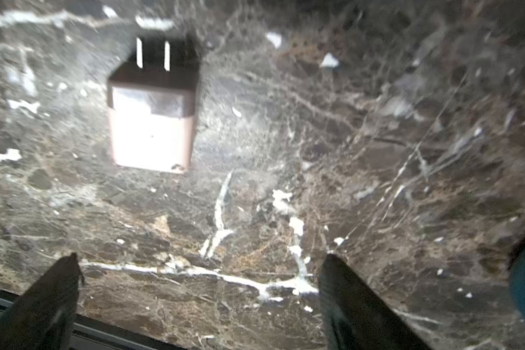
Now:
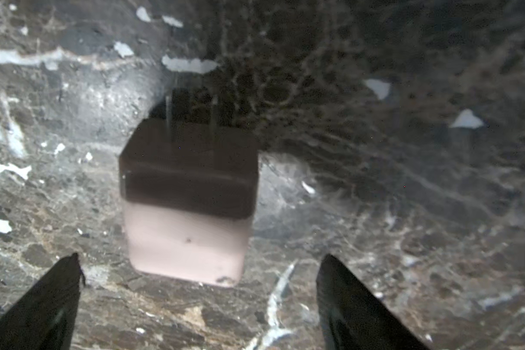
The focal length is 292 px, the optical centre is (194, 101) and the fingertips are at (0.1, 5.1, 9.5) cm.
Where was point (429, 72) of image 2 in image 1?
[303, 29]
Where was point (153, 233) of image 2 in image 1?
[129, 132]
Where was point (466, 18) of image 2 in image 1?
out of view
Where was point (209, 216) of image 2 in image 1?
[166, 117]
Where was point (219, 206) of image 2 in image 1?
[173, 111]
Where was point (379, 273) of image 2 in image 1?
[288, 177]
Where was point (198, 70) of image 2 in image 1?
[160, 27]
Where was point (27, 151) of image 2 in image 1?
[37, 90]
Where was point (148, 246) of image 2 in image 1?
[125, 142]
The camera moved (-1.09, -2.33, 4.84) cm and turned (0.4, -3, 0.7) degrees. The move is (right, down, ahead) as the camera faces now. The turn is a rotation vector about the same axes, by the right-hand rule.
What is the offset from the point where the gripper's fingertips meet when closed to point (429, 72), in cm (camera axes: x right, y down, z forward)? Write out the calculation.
Same point in image 1: (303, 29)
Lens distortion: small
Without the rotation = (303, 29) rotated by (-0.4, 3, -0.7) degrees = (320, 28)
Shift in x = 320 - 429 = -109 px
Pixels from centre = 320 - 194 = 126 px
Depth = (focal length × move right - pixels from centre × move ahead) / shift = (292 × (-1.09) - 126 × 4.84) / (-109) = (-318.28 - 609.84) / (-109) = -928.12 / (-109) = 8.5 cm
Right of the camera = (x - centre x) × depth / focal length = (429 - 194) × 8.5 / 292 = 6.8 cm
Down from the camera = (y - centre y) × depth / focal length = (72 - 101) × 8.5 / 292 = -0.8 cm
From the fingertips = (right, down, depth) - fingertips = (6.8, -0.8, 8.5) - (0.1, 5.1, 9.5) = (6.7, -5.9, -1.0) cm
Is that point where the fingertips would close? no
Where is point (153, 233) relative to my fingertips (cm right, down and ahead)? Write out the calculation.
Same point in image 1: (129, 132)
Lens distortion: small
Without the rotation = (129, 132) rotated by (-0.4, 3, -0.7) degrees = (145, 134)
Shift in y = 134 - 233 = -99 px
Pixels from centre = 134 - 101 = 33 px
Depth = (focal length × move down - pixels from centre × move ahead) / shift = (292 × (-2.33) - 33 × 4.84) / (-99) = (-680.36 - 159.72) / (-99) = -840.08 / (-99) = 8.5 cm
Right of the camera ≈ -1.2 cm
Down from the camera ≈ 3.6 cm
From the fingertips = (right, down, depth) - fingertips = (-1.2, 3.6, 8.5) - (0.1, 5.1, 9.5) = (-1.3, -1.5, -1.0) cm
Is that point where the fingertips would close? maybe
